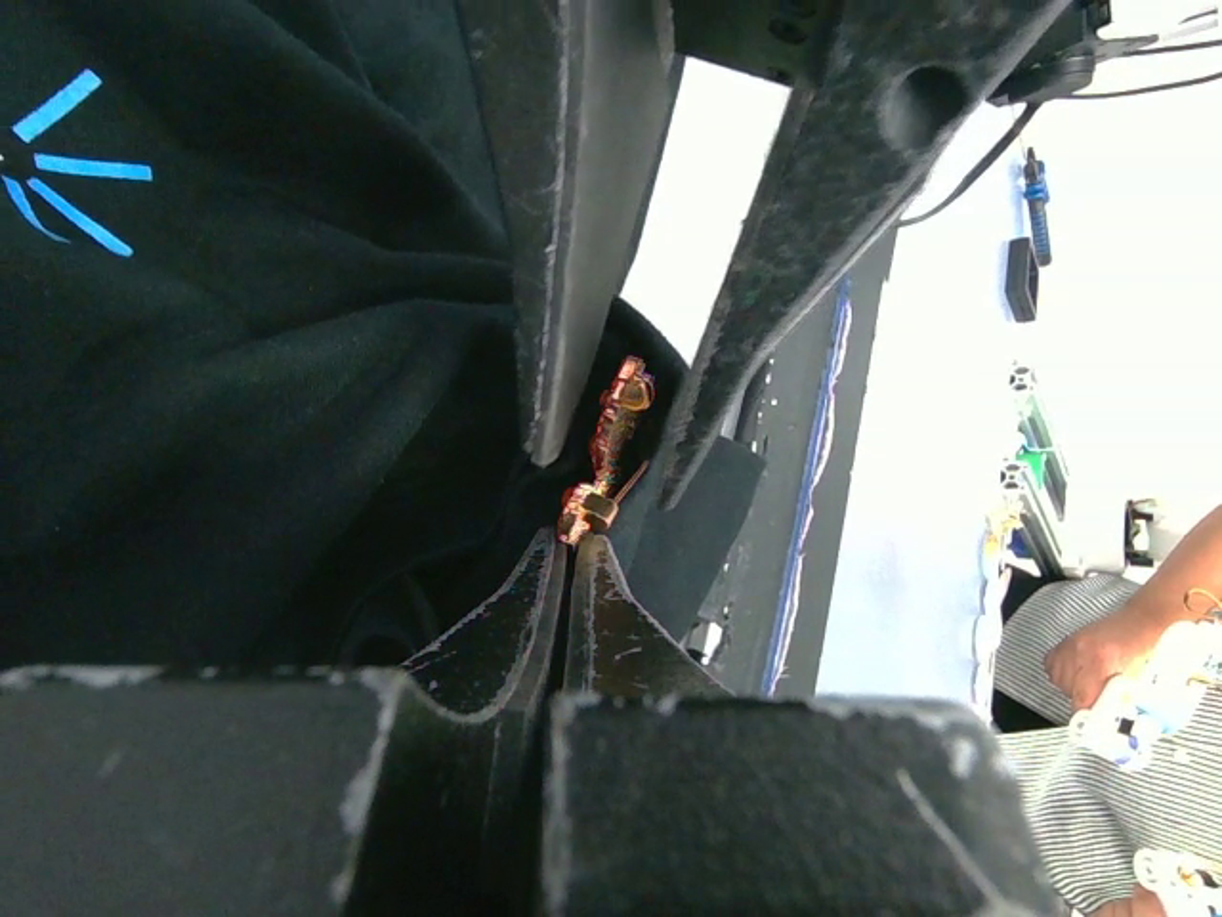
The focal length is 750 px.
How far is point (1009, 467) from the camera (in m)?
0.807
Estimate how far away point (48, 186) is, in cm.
14.8
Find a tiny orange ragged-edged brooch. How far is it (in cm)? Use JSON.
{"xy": [592, 505], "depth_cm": 13.4}
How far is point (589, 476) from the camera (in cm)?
14.3
